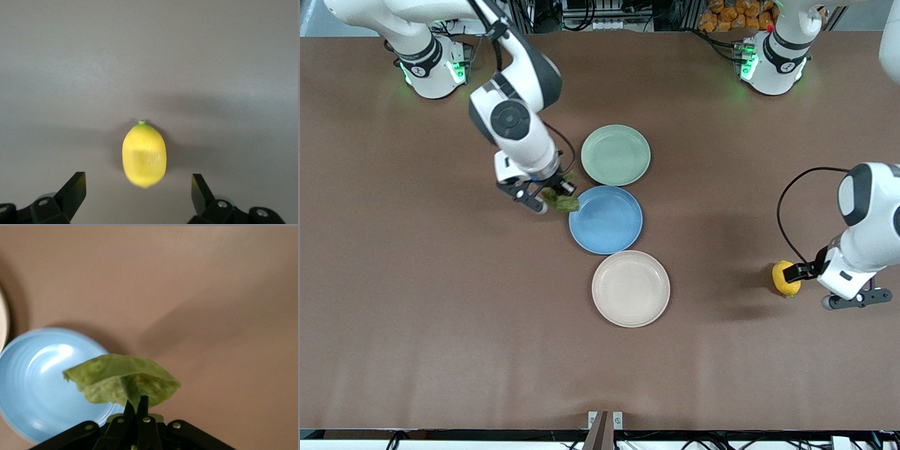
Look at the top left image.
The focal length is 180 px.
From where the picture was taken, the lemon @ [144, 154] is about 9 inches away.
